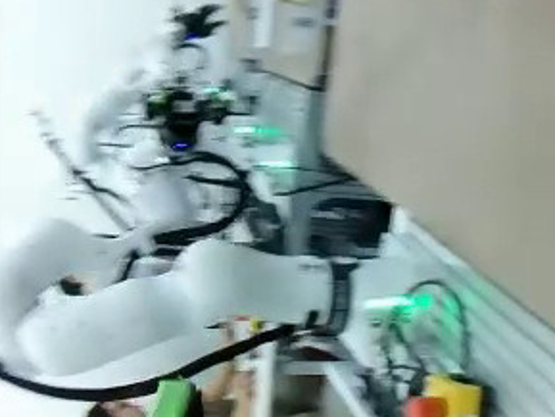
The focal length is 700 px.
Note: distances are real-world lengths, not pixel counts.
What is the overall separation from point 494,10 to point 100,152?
178.7cm

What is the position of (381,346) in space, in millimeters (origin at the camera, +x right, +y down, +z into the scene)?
(165, 224, 1099)

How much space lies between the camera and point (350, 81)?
1.123m

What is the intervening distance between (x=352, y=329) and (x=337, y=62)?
465mm

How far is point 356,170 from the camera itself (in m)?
1.064

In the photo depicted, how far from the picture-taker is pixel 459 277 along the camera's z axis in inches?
38.76

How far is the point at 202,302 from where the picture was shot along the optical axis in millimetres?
1047

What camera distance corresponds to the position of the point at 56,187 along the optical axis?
488.7 cm

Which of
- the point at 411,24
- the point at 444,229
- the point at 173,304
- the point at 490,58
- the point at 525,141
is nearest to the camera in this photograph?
the point at 525,141

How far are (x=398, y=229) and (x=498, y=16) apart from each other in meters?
0.656

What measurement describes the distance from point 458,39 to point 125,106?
166.3 centimetres

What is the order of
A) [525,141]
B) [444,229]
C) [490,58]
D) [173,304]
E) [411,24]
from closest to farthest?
[525,141]
[490,58]
[444,229]
[411,24]
[173,304]

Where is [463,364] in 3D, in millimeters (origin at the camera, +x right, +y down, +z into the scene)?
(261, 223, 945)

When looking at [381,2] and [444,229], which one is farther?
[381,2]

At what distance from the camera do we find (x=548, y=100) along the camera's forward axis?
53.4cm

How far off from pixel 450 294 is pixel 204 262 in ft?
1.224

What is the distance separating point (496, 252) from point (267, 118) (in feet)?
7.411

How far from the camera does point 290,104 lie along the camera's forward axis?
2.412 meters

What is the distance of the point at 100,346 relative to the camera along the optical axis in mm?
1010

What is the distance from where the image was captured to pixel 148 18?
4.838 metres

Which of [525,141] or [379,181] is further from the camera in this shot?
[379,181]

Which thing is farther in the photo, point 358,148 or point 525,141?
point 358,148

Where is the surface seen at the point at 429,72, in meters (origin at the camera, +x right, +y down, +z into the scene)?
(0.177, -0.162, 0.795)
